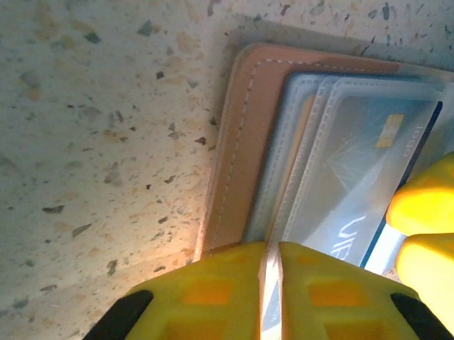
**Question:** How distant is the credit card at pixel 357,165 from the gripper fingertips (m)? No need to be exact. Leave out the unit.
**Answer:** 0.04

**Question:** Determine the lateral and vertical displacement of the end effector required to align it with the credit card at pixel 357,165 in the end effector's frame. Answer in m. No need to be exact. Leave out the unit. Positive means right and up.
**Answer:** 0.03, 0.02

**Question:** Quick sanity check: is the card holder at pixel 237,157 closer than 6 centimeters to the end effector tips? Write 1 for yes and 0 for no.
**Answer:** 1

